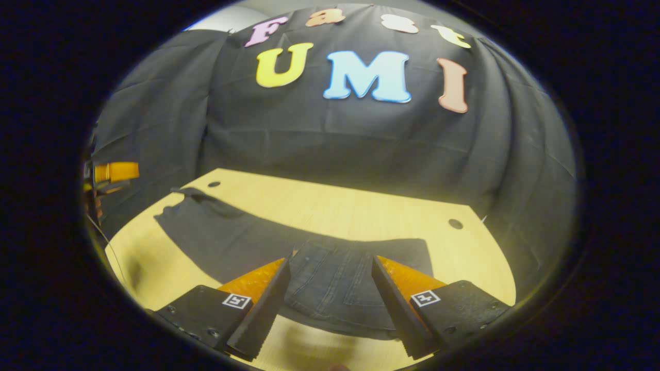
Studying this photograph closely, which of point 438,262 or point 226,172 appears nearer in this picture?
point 438,262

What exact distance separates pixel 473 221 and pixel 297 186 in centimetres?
67.3

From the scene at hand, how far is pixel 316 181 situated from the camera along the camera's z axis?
75.5 cm

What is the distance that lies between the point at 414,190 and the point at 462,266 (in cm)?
45.2

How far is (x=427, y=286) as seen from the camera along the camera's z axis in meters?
0.080

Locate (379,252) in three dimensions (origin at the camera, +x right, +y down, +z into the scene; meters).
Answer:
(0.100, 0.148, 0.318)

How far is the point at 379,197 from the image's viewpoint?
21.92 inches

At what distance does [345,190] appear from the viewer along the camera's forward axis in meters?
0.583

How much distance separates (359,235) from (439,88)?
72.5 cm

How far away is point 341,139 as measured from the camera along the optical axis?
65.3 centimetres

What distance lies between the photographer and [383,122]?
581 mm

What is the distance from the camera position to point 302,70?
0.598m

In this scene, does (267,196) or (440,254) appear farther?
(267,196)

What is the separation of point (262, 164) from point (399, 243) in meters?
0.770

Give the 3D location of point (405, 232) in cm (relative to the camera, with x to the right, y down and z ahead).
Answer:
(19.1, 12.3, 38.8)

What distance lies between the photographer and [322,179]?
2.439ft

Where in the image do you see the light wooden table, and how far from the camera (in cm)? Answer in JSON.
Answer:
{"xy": [361, 211], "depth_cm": 46.5}

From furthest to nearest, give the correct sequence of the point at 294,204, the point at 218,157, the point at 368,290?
the point at 218,157, the point at 294,204, the point at 368,290
